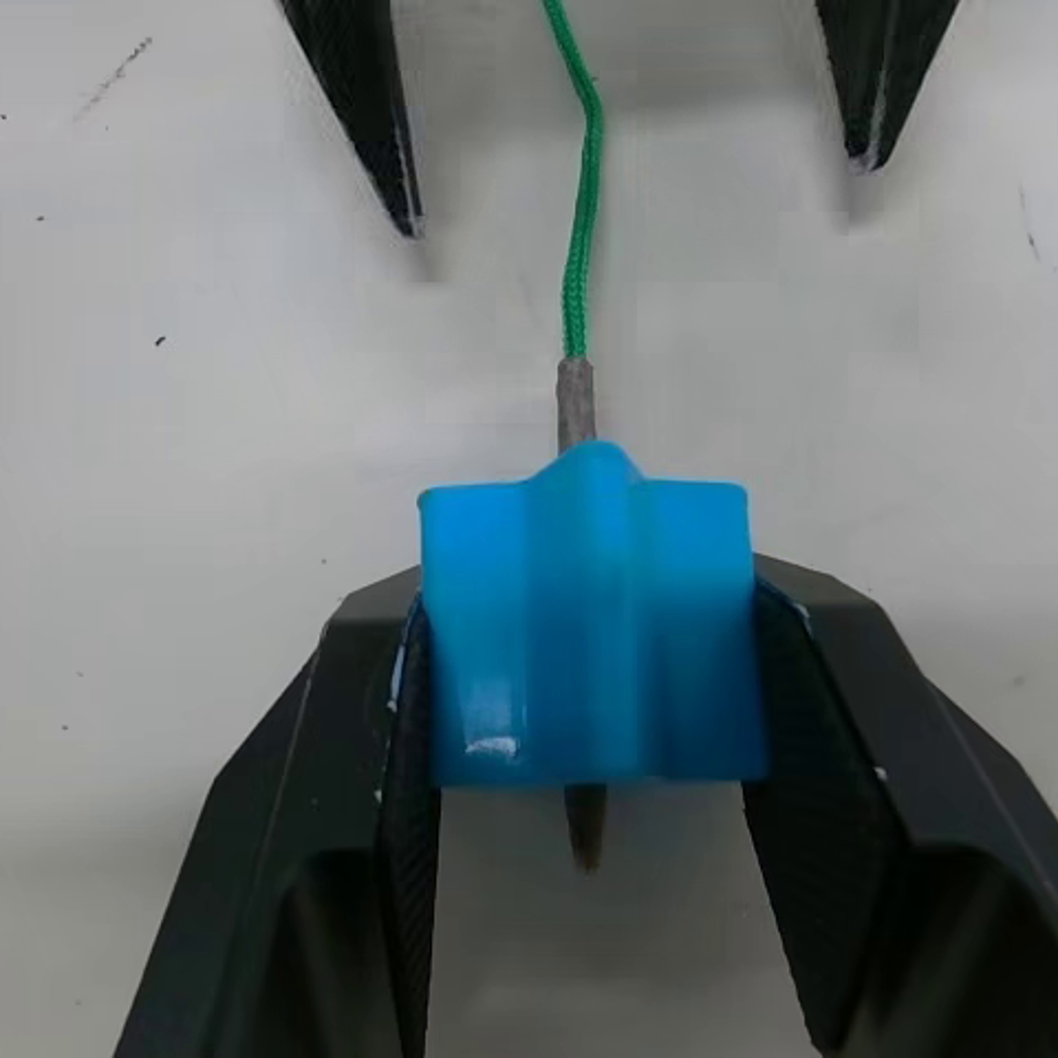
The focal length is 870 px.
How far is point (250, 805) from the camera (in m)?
0.063
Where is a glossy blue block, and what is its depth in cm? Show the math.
Position in the image: (587, 585)
Opposite edges: (580, 447), (601, 781)
Span in the image = √((601 - 580)² + (781 - 447)²) = 335 px
Physical span ≈ 3.0 cm
Distance from the camera = focal length × physical span / span in the image = 870 × 3.0 / 335 = 7.8 cm
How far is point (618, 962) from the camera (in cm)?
7.5
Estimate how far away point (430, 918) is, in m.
0.078
